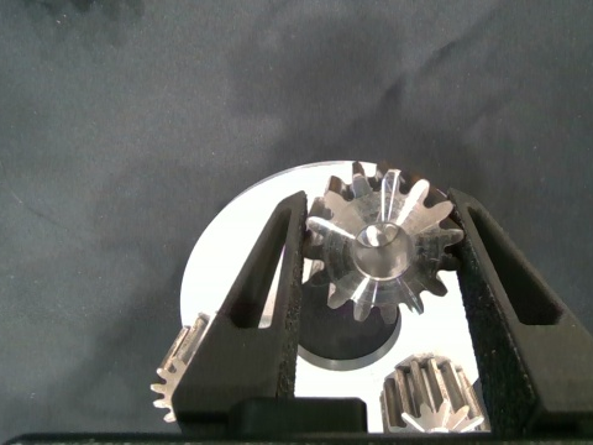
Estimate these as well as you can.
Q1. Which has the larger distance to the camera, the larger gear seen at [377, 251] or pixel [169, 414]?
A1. Pixel [169, 414].

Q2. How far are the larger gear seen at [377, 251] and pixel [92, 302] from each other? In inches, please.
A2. 6 in.

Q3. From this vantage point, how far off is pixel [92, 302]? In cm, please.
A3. 19 cm.

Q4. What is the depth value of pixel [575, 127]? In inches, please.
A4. 5 in.

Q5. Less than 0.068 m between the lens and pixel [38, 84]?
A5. No.

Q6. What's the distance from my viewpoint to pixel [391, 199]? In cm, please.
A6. 10 cm.

